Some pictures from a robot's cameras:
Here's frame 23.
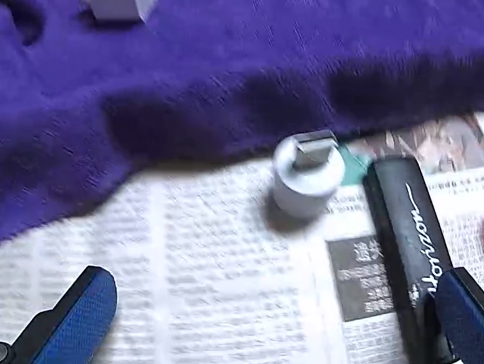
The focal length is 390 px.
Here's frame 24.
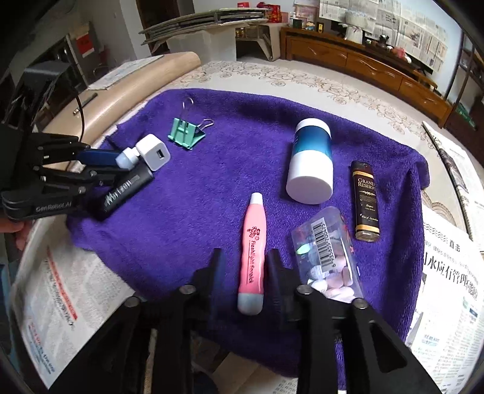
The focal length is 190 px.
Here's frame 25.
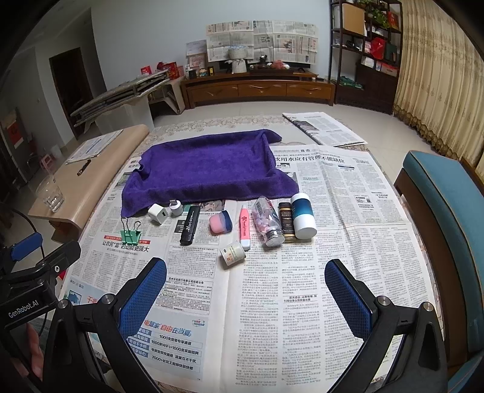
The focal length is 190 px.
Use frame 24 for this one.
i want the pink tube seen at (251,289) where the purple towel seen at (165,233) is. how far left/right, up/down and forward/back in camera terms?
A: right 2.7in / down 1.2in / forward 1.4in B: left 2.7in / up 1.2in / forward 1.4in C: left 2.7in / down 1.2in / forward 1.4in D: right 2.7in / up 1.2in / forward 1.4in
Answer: B
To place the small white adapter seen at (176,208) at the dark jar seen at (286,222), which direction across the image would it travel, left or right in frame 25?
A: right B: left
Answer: A
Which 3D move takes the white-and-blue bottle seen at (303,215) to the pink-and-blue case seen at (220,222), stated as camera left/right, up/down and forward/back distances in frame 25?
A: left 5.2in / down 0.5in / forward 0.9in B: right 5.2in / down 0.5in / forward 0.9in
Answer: A
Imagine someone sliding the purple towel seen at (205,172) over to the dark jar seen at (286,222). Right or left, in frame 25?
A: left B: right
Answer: B
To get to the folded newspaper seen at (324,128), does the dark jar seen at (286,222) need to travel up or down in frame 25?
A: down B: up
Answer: B
